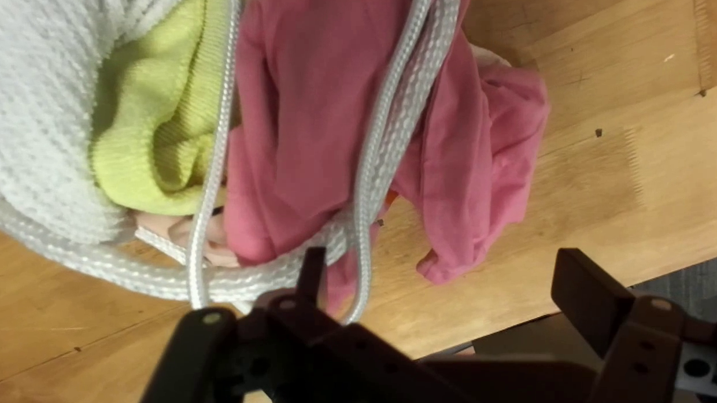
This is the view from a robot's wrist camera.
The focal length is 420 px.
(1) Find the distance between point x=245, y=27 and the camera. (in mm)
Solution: 150
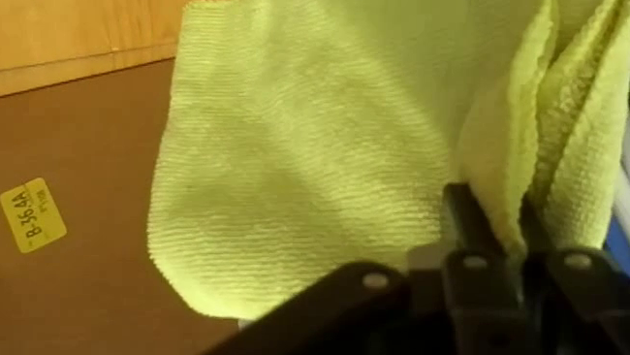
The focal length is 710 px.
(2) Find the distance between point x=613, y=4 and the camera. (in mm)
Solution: 149
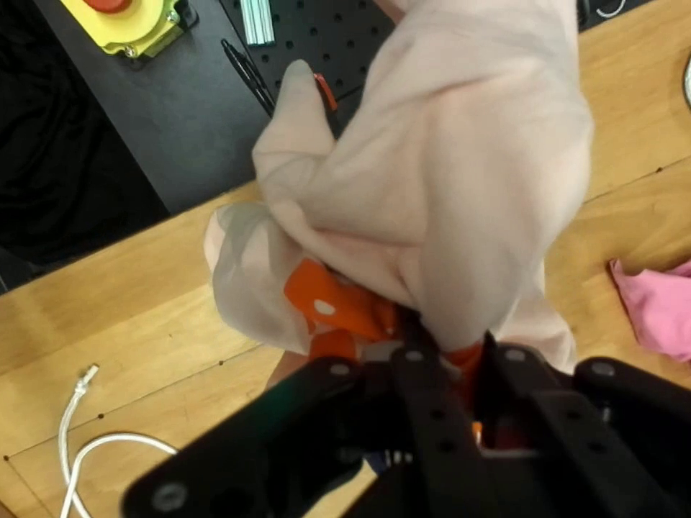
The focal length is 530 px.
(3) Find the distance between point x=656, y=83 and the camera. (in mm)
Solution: 470
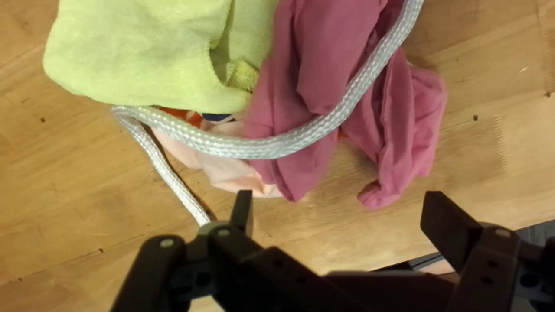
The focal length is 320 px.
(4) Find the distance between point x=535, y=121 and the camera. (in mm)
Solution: 311
